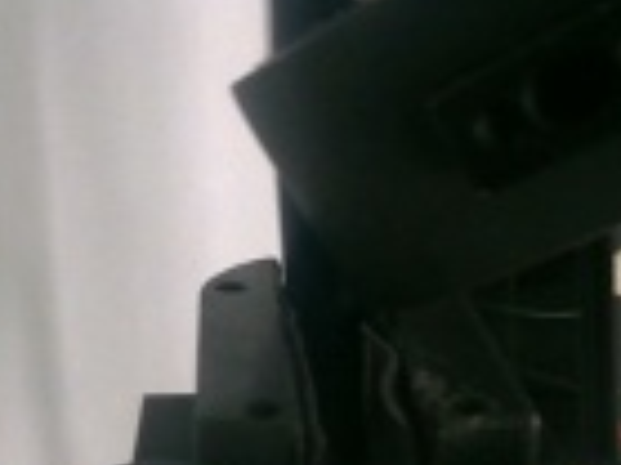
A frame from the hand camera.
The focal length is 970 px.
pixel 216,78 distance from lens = 205 mm
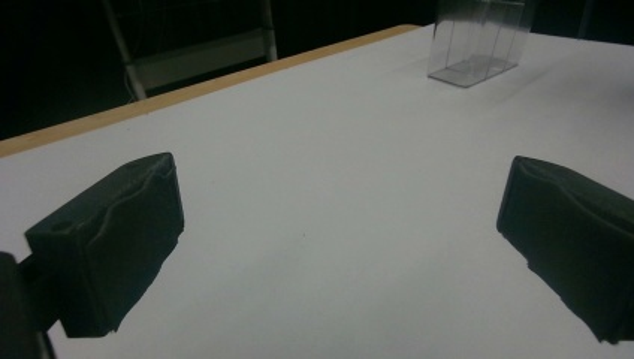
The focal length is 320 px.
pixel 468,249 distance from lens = 197 mm
